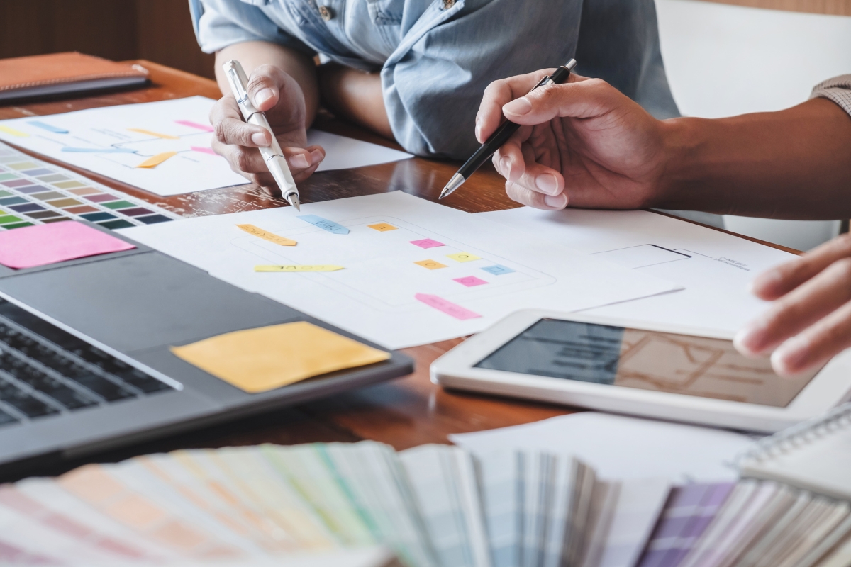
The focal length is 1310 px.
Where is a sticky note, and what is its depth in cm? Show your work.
Position in the image: (276, 355)
Edge pixels: (176, 355), (388, 354)
Span in the image = √((388 − 176)² + (355 − 354)²) = 212 px
Real span ≈ 9.5 cm
Distance = focal length × real span / span in the image = 1310 × 9.5 / 212 = 58.7 cm
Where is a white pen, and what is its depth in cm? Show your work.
Position in the image: (261, 120)
Edge pixels: (227, 61), (298, 209)
Span in the image = √((298 − 227)² + (209 − 61)²) = 164 px
Real span ≈ 10.7 cm
Distance = focal length × real span / span in the image = 1310 × 10.7 / 164 = 85.5 cm
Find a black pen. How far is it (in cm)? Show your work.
Position in the image: (498, 137)
Edge pixels: (439, 198), (574, 59)
Span in the image = √((574 − 439)² + (198 − 59)²) = 194 px
Real span ≈ 12.1 cm
Distance = focal length × real span / span in the image = 1310 × 12.1 / 194 = 81.7 cm
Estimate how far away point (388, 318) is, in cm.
65.7
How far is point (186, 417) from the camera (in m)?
0.543
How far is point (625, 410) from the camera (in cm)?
58.1
